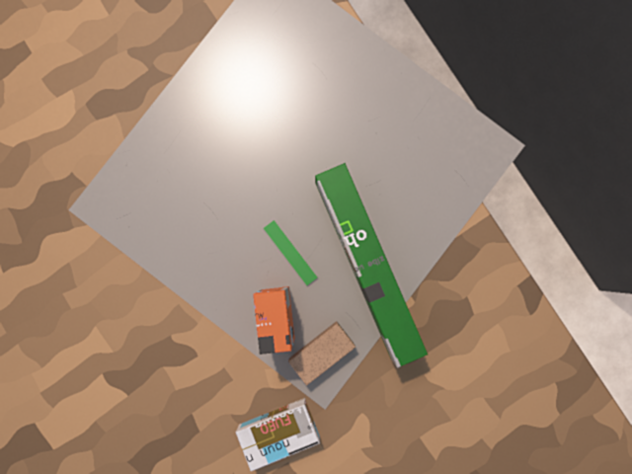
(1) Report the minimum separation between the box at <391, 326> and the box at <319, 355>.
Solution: Around 1 inch.
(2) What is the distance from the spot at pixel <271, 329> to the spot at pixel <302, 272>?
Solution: Around 4 inches.
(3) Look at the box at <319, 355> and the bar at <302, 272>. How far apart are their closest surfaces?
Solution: Around 2 inches.
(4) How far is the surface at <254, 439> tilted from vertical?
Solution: Around 90 deg.
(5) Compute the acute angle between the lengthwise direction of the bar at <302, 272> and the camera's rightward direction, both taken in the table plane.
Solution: Around 53 deg.
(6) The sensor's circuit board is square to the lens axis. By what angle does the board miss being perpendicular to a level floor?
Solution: Around 87 deg.
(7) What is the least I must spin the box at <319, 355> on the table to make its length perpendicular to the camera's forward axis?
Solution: Around 38 deg.
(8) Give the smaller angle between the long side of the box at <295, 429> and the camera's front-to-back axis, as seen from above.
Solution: Around 71 deg.
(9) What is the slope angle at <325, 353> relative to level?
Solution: Around 0 deg.
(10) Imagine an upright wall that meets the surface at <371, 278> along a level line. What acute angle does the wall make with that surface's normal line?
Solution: Around 0 deg.
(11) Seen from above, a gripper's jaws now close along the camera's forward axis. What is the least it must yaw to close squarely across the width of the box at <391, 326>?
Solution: Around 67 deg.
